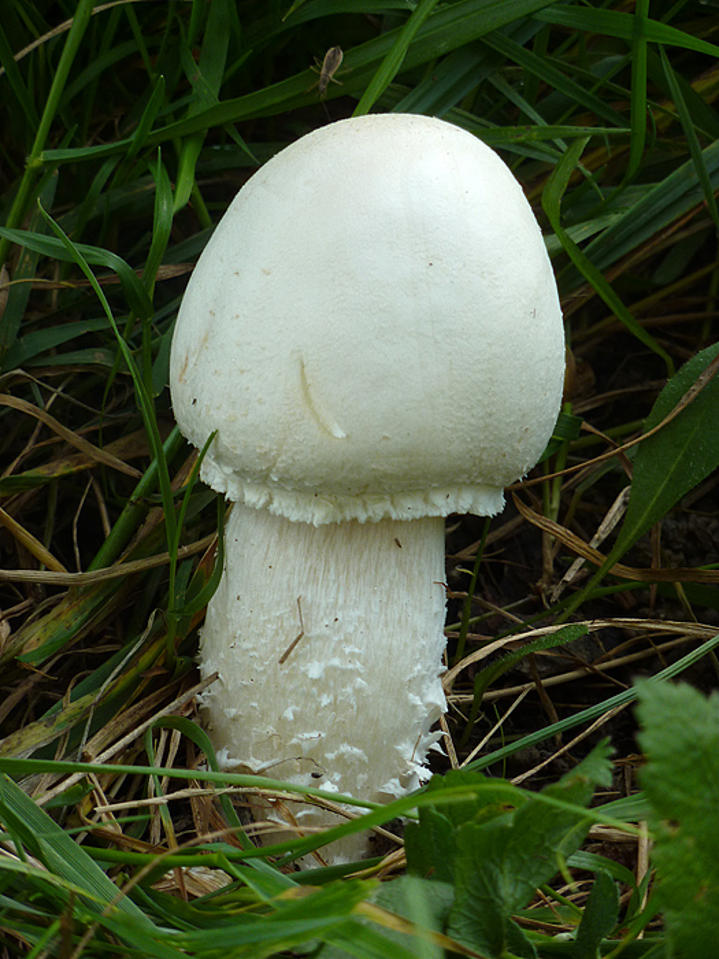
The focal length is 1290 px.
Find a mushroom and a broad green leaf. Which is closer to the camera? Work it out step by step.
Mushroom: pixel (356, 432), depth ≈ 22.2 cm
Broad green leaf: pixel (518, 859), depth ≈ 18.9 cm
Compare the depths: 18.9 < 22.2
Closer: broad green leaf
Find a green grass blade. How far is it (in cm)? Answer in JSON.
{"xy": [581, 258], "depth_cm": 28.2}
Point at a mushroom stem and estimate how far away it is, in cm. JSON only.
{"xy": [328, 651], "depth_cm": 24.5}
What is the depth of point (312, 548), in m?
0.247
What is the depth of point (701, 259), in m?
0.337
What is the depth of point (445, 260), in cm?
22.5
